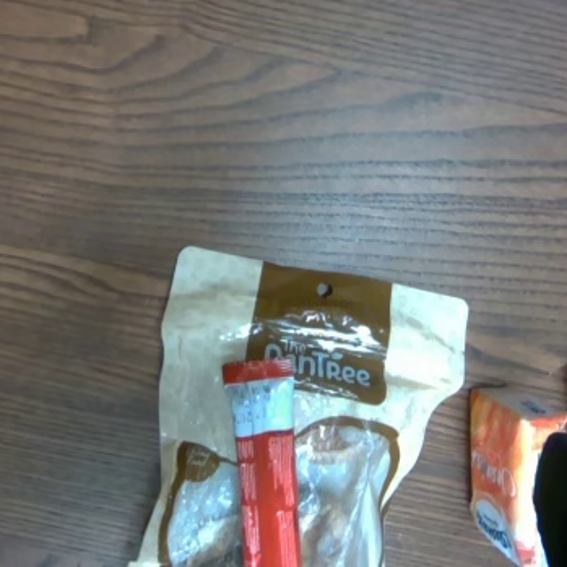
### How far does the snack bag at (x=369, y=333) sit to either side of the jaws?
Right 0.060 metres.

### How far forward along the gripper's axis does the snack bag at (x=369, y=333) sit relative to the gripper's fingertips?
0.155 metres.

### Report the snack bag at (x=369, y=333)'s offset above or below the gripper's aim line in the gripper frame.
Down 0.071 metres.

